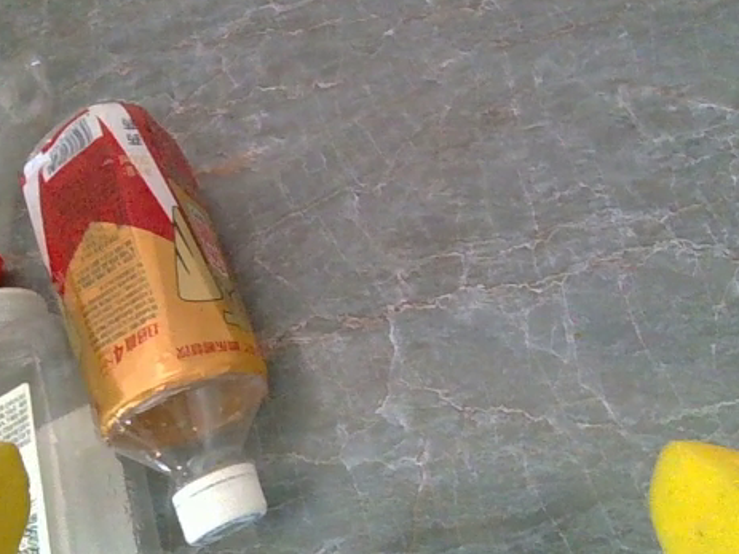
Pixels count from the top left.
Prompt: Find a red-and-gold bottle. Give the pixel, then the depth in cm. Answer "skip" if you can't see it.
Response: (x=147, y=313), 22.1 cm

Prompt: Could you estimate how far point (x=230, y=494) is from the camera? (Unit: cm) Leave out the unit.
Response: 21.5

Prompt: How much distance separates the camera from point (x=562, y=403)? (Unit: cm) Leave out the unit.
Response: 24.0

